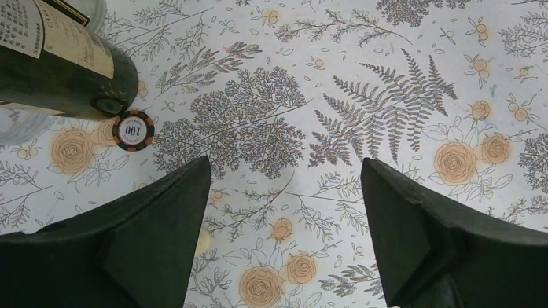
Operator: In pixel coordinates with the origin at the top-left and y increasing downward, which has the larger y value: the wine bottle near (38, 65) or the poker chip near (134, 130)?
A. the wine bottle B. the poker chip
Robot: B
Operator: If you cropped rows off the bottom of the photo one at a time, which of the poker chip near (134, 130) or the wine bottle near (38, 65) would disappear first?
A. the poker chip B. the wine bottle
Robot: A
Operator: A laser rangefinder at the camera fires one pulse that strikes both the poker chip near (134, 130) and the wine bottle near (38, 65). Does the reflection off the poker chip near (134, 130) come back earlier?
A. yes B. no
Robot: B
